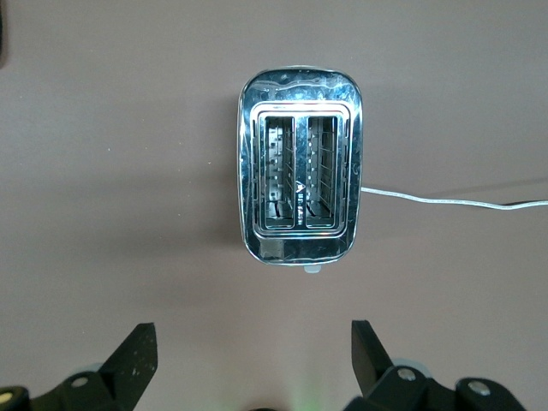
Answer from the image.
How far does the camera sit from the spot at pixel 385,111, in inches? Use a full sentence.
The spot at pixel 385,111 appears at a camera distance of 22.6 in.

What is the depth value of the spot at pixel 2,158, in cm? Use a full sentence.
The camera is separated from the spot at pixel 2,158 by 55.7 cm.

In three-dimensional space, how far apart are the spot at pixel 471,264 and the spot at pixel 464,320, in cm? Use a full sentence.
The real-world distance between the spot at pixel 471,264 and the spot at pixel 464,320 is approximately 12.4 cm.

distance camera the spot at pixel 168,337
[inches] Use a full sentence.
Relative to the camera, the spot at pixel 168,337 sits at a depth of 25.7 in.

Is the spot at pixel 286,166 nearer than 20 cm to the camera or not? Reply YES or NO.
NO

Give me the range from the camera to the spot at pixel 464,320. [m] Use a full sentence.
From the viewpoint of this photo, the spot at pixel 464,320 is 0.673 m away.

